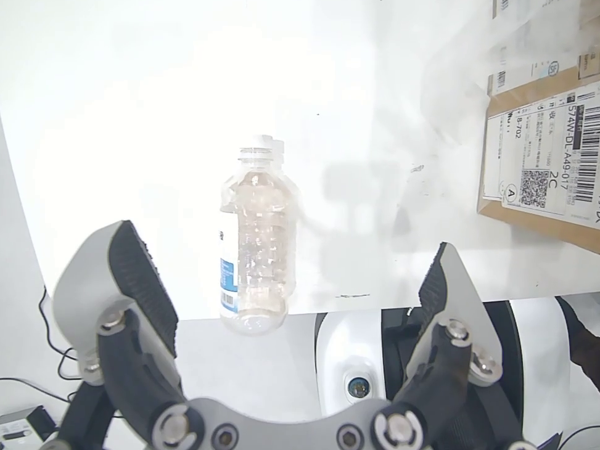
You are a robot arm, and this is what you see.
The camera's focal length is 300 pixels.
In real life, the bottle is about 0.189 m long.
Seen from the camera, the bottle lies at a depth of 0.272 m.
